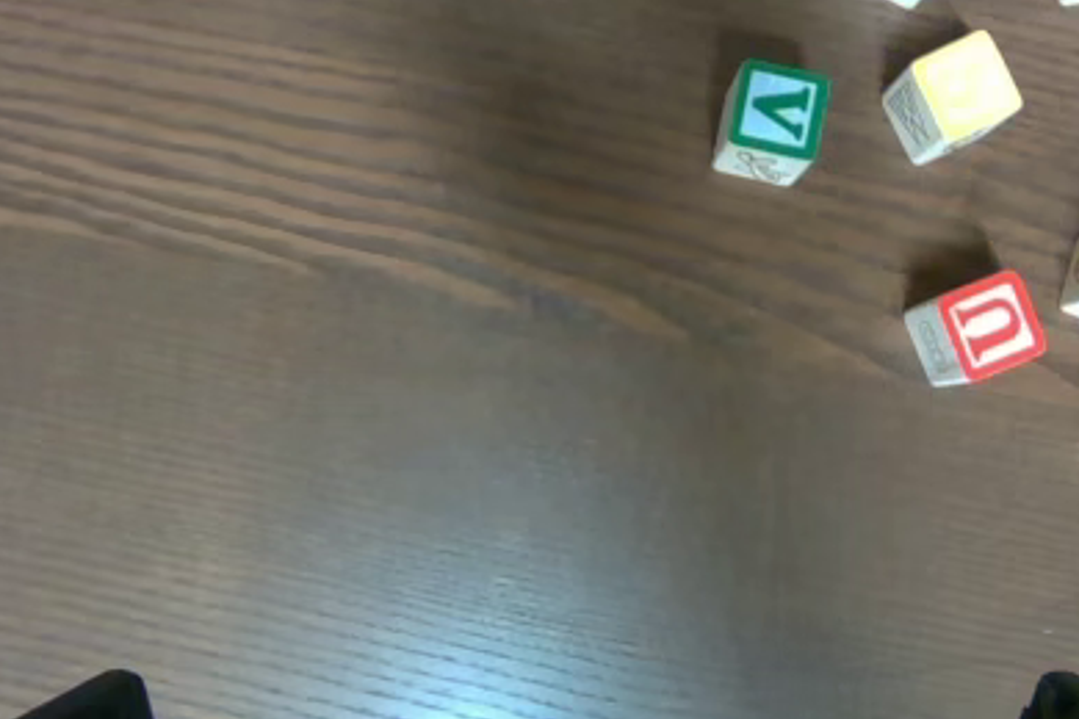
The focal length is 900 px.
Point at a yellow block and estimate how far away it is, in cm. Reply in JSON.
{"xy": [964, 76], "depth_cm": 29.9}
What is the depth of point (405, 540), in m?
0.32
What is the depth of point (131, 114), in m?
0.32
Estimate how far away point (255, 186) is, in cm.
32.4
